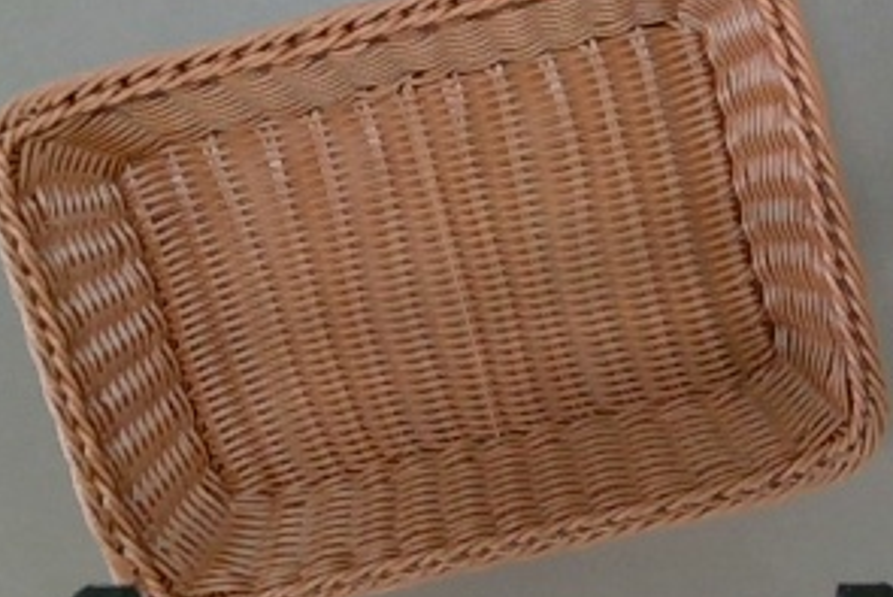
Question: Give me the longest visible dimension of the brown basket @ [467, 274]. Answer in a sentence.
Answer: At its longest, the brown basket @ [467, 274] measures roughly 34.1 centimeters.

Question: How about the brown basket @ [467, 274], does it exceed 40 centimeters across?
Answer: Nope

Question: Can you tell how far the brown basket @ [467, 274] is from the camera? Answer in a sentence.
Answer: From the viewpoint of this photo, the brown basket @ [467, 274] is 54.6 centimeters away.

